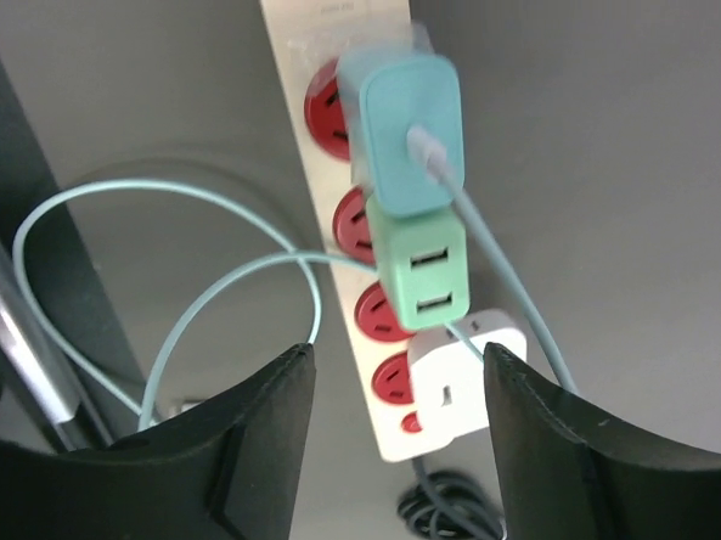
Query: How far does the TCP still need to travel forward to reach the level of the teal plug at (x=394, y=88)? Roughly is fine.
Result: 4 centimetres
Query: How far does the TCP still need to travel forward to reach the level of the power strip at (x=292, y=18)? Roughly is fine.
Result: 8 centimetres
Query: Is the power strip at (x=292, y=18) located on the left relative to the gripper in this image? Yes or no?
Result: Yes
